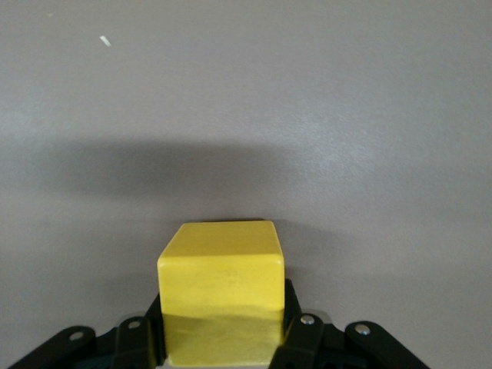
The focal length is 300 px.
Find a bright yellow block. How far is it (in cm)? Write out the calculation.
Position in the image: (221, 268)
Edge pixels: (160, 295), (283, 292)
Size in pixels = sqrt((283 - 160)^2 + (295 - 292)^2) = 123 px
Real size ≈ 5.0 cm
Distance from the camera = focal length * real size / size in pixels = 300 * 5.0 / 123 = 12.2 cm
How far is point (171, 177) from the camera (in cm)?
16.8
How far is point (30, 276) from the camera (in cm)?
17.4
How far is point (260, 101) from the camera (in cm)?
16.4
